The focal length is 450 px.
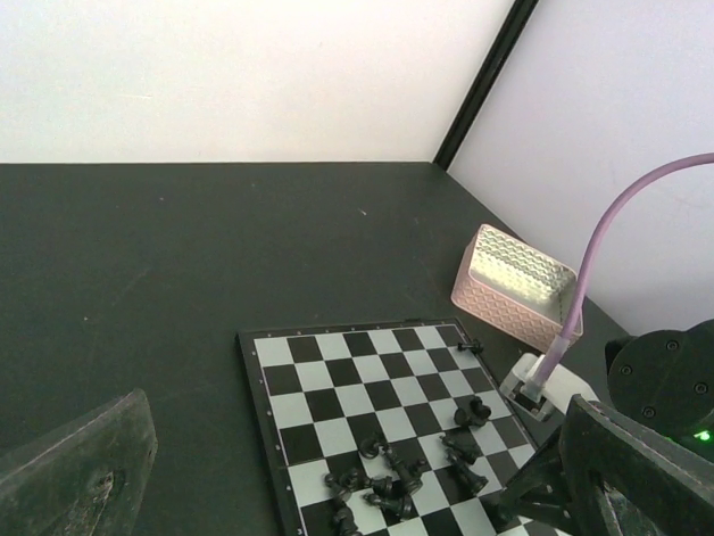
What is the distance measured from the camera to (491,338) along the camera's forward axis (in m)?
0.585

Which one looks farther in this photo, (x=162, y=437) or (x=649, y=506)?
(x=162, y=437)

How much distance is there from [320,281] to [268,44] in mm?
348

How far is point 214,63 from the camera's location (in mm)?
601

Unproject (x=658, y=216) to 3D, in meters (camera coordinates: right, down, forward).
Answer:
(0.485, -0.082, 0.711)

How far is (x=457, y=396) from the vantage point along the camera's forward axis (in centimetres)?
46.8

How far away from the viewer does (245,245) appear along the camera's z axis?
21.76 inches

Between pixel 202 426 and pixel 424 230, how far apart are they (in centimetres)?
47.8

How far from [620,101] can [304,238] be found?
570 mm

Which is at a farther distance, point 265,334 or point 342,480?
point 265,334

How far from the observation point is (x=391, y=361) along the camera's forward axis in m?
0.473

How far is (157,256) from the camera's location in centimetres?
48.9

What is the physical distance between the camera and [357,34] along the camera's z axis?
27.13 inches

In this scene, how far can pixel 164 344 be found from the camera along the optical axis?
411 millimetres

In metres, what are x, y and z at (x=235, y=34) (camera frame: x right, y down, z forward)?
(-0.161, -0.310, 0.590)

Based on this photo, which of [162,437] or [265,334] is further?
[265,334]

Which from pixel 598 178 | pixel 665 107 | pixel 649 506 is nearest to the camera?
pixel 649 506

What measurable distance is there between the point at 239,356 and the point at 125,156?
0.377 meters

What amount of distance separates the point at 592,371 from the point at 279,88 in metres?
0.615

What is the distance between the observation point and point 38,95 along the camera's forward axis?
0.516 m

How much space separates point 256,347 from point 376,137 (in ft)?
1.867

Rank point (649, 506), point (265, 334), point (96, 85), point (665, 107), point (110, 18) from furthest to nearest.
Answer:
point (665, 107), point (96, 85), point (110, 18), point (265, 334), point (649, 506)

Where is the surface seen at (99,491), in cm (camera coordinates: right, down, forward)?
(-4.6, 4.0, 7.9)
